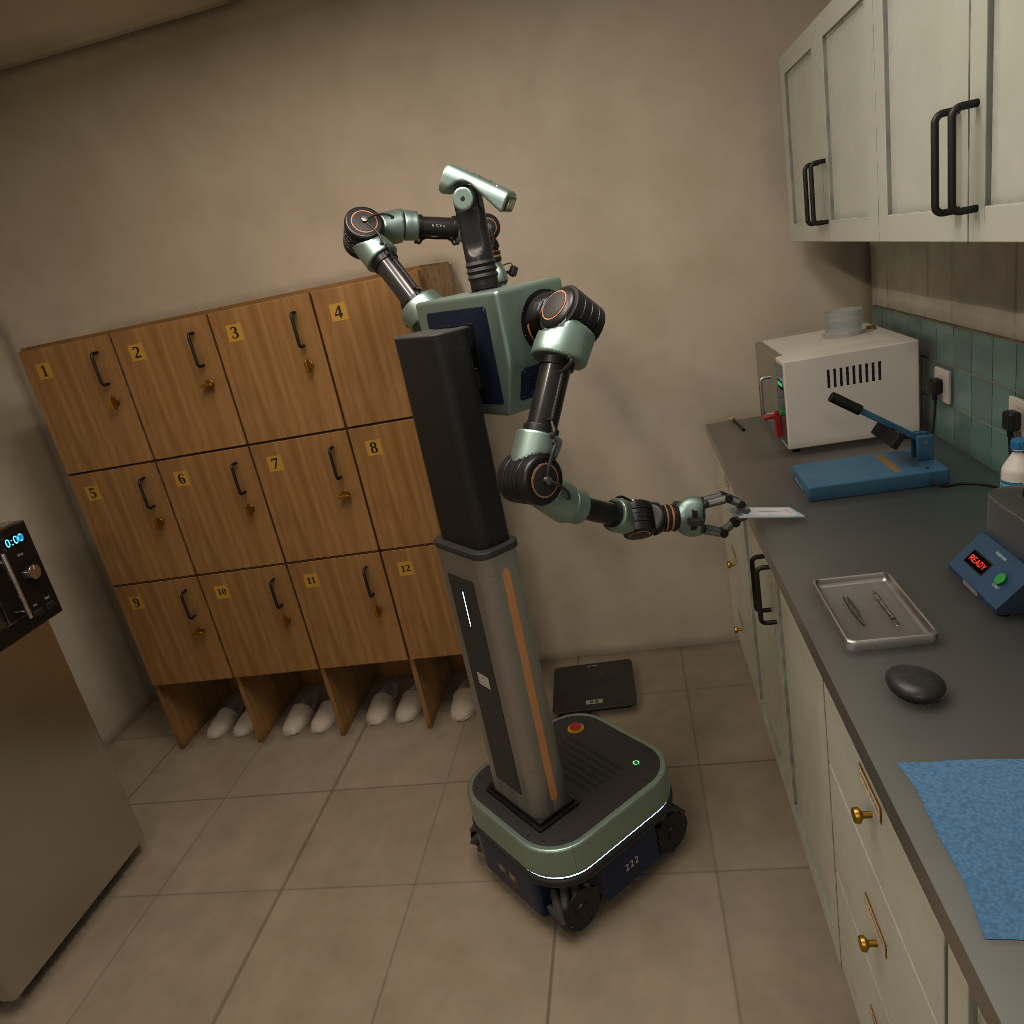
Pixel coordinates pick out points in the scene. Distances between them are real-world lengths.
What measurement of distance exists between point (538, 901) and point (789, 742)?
0.715 metres

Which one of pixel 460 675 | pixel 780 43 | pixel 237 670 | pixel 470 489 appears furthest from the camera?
pixel 460 675

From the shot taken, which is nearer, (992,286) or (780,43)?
(992,286)

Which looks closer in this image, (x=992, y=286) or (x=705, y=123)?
(x=992, y=286)

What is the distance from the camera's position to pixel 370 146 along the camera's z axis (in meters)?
2.384

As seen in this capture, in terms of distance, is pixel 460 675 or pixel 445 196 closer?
pixel 445 196

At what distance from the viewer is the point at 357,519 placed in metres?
2.390

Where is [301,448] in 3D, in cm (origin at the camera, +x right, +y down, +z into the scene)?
(-67.1, -20.3, 232.9)

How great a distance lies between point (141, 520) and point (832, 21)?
2.425 meters

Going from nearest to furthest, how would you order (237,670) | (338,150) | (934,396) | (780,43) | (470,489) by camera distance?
1. (470,489)
2. (934,396)
3. (780,43)
4. (338,150)
5. (237,670)

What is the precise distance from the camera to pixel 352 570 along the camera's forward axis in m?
2.459

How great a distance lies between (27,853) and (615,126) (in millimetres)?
2656

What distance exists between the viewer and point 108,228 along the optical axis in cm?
258.9

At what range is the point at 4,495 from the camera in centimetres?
269.3

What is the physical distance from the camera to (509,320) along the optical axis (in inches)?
55.70

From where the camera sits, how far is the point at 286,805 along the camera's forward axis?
241.3 centimetres

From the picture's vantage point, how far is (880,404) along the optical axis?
6.421ft

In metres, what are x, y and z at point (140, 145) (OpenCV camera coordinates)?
(-1.260, -1.243, 2.477)

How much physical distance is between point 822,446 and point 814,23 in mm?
1030

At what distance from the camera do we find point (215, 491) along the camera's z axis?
2423mm

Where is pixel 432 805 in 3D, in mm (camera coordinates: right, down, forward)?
(-248, 915, 2276)

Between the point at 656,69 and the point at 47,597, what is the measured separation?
7.620 ft

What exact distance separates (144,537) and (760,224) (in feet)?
7.531
